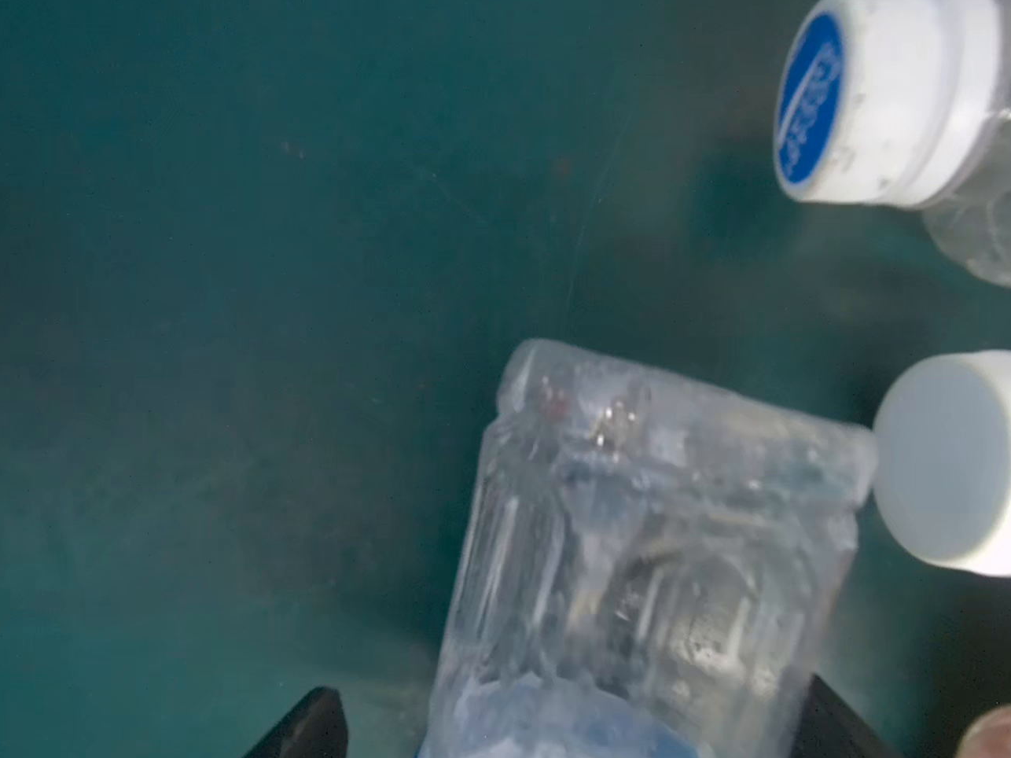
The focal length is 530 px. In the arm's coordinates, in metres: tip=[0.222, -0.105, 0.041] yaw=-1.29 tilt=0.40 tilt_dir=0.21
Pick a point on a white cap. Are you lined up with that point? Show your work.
White cap: at (1001, 446)
Going straight down, the gripper lands at: (542, 620)
Gap right in the image ≈ 0.077 m
Gap up in the image ≈ 0.043 m
Image right, in the arm's axes = (cos(yaw), sin(yaw)) = (cos(-1.29), sin(-1.29)) = (0.277, -0.961)
Image up, in the arm's axes = (-sin(yaw), cos(yaw)) = (0.961, 0.277)
Move = gap right × image right + gap up × image up = 0.077 × (0.277, -0.961) + 0.043 × (0.961, 0.277) = (0.063, -0.062) m
Goal = tip + move = (0.222, -0.105) + (0.063, -0.062) = (0.285, -0.167) m
Distance to move = √(0.063² + (-0.062)²) = 0.088 m
Lined up (within 0.02 m)? 0.088 ≥ 0.02, so no
